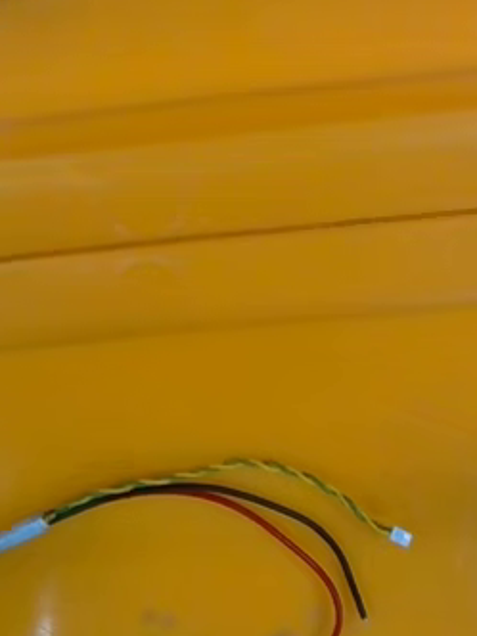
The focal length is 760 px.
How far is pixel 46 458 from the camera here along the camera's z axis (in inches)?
7.74

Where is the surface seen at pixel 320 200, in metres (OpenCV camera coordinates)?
(0.012, -0.017, 0.116)

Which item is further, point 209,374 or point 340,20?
point 209,374

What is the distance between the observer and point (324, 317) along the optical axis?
121 millimetres

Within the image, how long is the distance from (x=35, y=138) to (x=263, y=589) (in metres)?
0.132

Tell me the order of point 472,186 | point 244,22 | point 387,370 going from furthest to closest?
1. point 387,370
2. point 244,22
3. point 472,186

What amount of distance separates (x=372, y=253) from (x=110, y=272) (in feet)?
0.132

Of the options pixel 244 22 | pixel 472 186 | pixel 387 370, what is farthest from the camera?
pixel 387 370

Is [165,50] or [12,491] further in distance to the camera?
[12,491]

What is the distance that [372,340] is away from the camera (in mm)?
188

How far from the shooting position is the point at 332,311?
12.0 centimetres

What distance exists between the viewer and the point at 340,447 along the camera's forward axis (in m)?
0.196

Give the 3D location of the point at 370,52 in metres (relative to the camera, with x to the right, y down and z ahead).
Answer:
(0.028, -0.056, 0.170)

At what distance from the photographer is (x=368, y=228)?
0.117 m

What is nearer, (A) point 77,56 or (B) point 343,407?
(A) point 77,56

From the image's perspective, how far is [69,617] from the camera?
211 mm

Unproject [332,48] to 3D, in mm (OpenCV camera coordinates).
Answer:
(20, -57, 170)

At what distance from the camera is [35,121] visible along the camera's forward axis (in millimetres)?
173

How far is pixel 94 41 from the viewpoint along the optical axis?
0.556 ft

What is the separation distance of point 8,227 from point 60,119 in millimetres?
64

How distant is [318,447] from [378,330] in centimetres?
3.4

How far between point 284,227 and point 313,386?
0.081 m
